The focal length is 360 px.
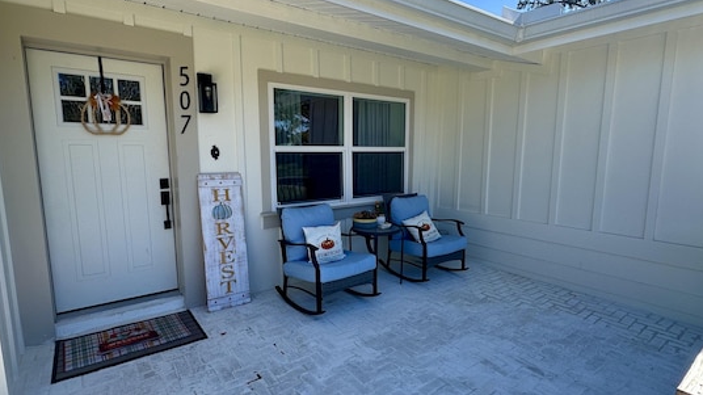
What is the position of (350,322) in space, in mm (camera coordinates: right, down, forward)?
(-3, 1111, 3228)

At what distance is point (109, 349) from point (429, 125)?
445 centimetres

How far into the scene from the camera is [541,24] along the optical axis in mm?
3472

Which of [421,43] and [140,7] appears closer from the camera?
[140,7]

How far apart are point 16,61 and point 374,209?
3566mm

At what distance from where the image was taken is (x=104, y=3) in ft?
9.32

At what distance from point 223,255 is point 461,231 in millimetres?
2851

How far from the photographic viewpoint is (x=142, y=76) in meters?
3.26

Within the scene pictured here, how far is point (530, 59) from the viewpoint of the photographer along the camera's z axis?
3922mm

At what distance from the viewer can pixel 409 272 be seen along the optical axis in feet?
14.8

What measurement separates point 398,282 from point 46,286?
320cm

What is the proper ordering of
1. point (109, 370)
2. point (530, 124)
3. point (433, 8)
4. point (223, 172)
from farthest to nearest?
point (530, 124)
point (223, 172)
point (433, 8)
point (109, 370)

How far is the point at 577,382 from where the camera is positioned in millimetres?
2391

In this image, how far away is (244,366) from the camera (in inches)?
100

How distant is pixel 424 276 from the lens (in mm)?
4085

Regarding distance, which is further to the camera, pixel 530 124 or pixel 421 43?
pixel 530 124

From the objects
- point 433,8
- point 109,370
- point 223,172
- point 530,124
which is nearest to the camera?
point 109,370

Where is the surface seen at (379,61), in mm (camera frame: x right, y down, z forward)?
(352, -1677, 4514)

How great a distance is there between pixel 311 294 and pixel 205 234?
3.89ft

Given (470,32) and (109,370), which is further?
(470,32)

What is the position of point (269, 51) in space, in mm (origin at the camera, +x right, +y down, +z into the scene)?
(-817, -1455, 3680)

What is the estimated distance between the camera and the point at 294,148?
4.03m

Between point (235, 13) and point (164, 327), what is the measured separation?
2575mm
